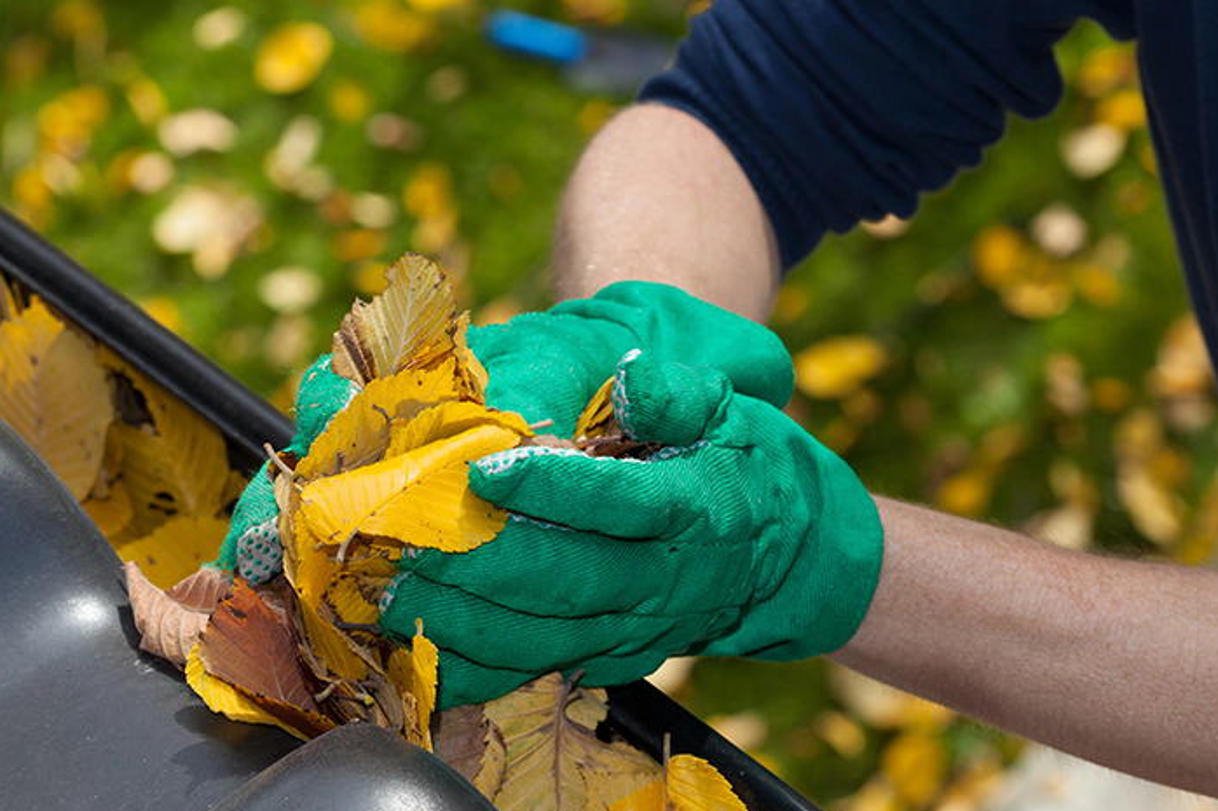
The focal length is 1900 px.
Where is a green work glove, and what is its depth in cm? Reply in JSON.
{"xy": [534, 382], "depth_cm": 68.3}
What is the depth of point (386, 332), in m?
0.643
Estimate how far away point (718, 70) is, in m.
0.969
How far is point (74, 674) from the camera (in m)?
0.611
